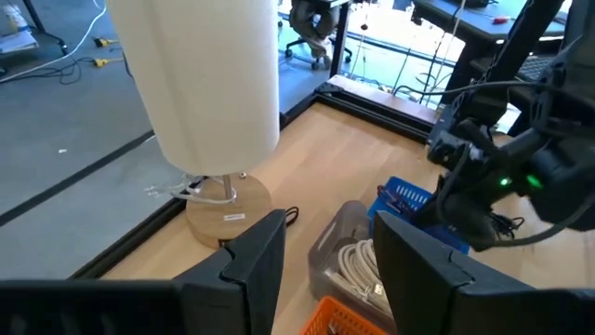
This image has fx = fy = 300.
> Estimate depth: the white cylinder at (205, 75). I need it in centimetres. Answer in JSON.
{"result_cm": 26.8}
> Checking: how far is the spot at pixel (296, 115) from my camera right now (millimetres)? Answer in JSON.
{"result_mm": 752}
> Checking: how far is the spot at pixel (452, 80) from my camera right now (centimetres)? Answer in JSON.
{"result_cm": 104.7}
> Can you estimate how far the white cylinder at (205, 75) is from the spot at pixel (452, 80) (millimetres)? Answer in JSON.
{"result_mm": 1020}
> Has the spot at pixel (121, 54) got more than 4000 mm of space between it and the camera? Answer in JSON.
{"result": false}
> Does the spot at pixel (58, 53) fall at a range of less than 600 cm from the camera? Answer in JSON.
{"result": true}
